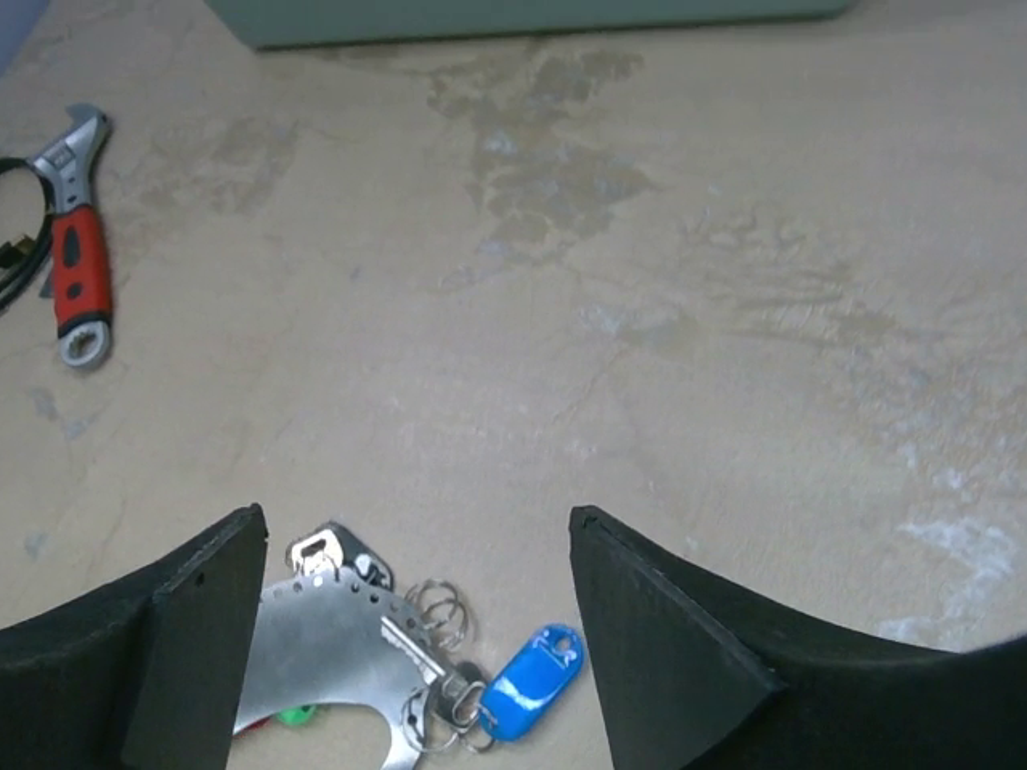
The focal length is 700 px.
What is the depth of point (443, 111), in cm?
41.7
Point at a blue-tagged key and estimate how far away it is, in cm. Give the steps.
Pixel: (543, 666)
Opposite edges: (510, 662), (554, 702)
Size in the image = sqrt((554 - 510)^2 + (702 - 662)^2) = 59 px
Real size: about 2.1 cm
Depth = focal length * real size / size in the image = 700 * 2.1 / 59 = 24.9 cm
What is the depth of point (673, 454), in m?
0.283
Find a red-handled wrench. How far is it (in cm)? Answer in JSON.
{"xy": [81, 268], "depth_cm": 45.2}
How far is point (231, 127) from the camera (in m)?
0.487
